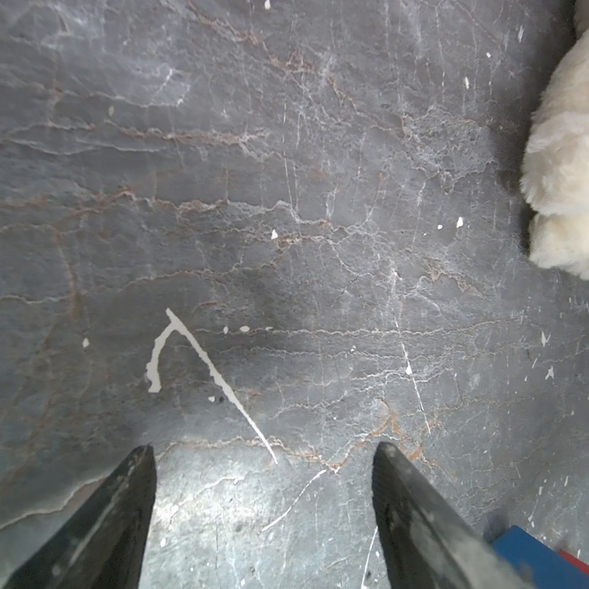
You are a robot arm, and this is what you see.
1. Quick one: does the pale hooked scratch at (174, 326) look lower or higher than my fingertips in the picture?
higher
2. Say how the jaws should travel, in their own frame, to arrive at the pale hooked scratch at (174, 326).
left 1.2 in, then up 1.0 in, then forward 1.2 in
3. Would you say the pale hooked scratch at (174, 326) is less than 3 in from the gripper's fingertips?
yes
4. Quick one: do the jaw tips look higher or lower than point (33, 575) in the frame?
higher
